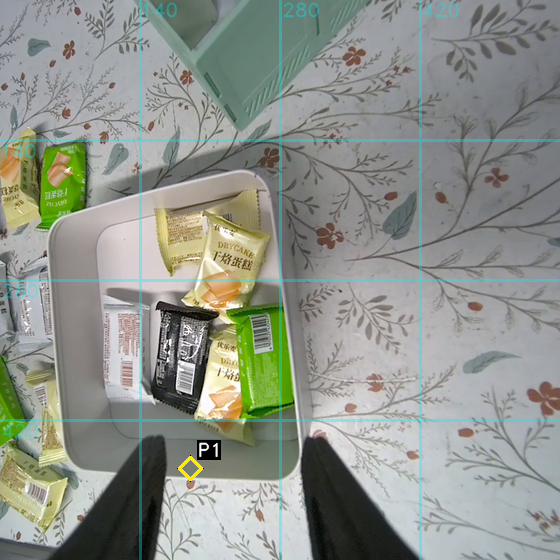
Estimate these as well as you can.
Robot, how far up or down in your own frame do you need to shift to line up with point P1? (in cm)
Down by 12.3 centimetres.
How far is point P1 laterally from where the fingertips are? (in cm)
Left by 3.4 centimetres.
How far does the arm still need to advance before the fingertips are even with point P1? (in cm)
~7.7 centimetres.
